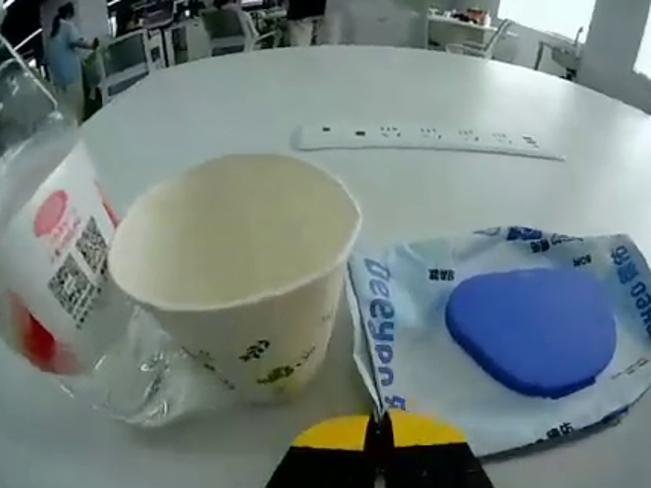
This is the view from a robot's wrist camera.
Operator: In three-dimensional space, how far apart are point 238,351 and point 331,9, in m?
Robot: The distance is about 1.503 m.
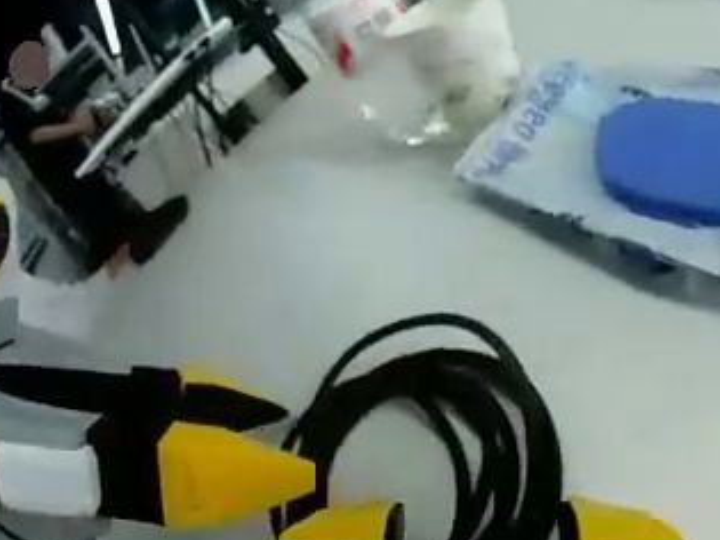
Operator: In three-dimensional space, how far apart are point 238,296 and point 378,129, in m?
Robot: The distance is about 0.170 m.
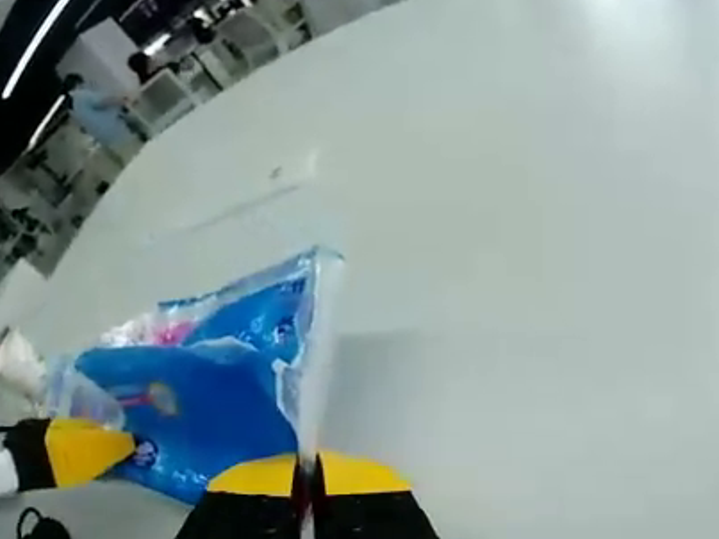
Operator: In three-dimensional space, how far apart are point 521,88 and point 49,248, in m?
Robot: The distance is about 5.217 m.
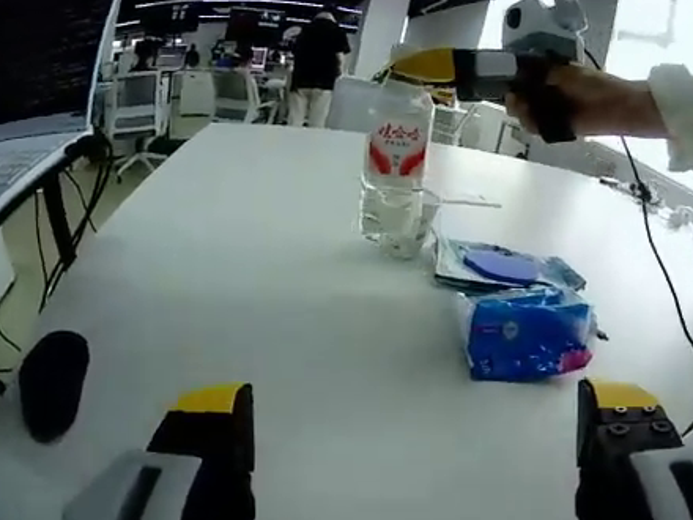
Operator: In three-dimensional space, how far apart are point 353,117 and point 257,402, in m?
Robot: The distance is about 1.703 m.
